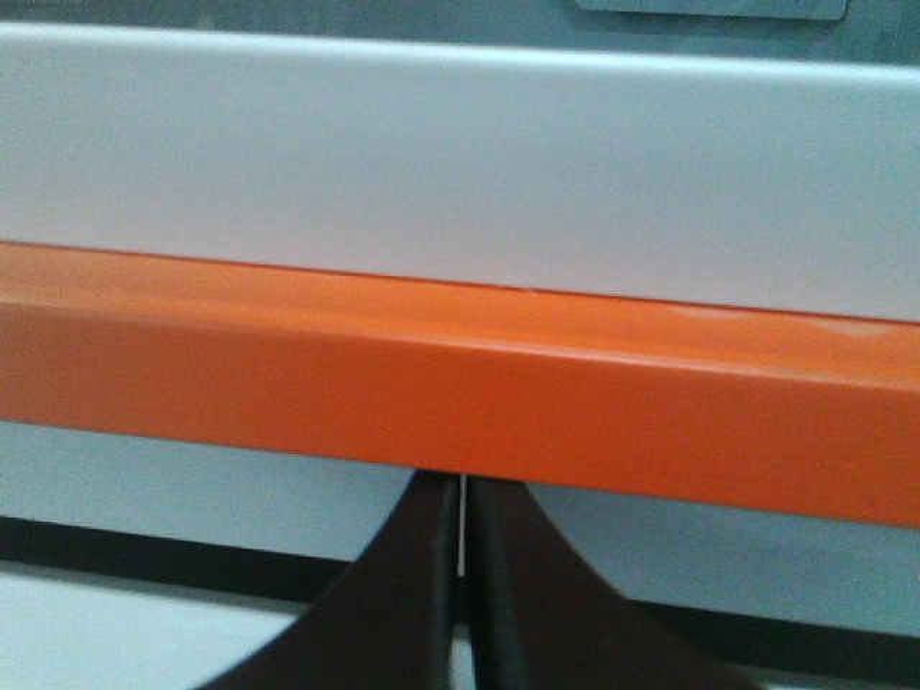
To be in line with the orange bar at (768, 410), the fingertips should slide 41 millimeters right.
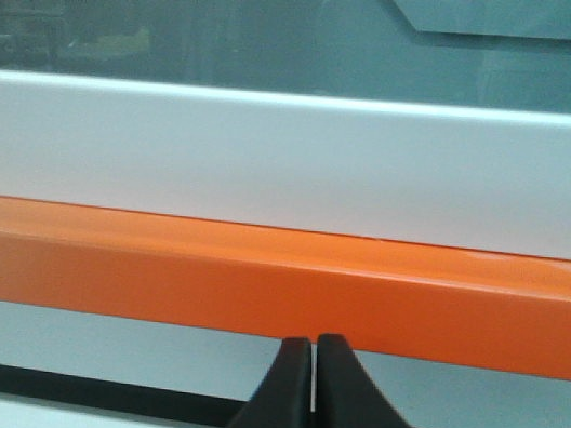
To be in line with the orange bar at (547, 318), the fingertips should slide 56 millimeters right.
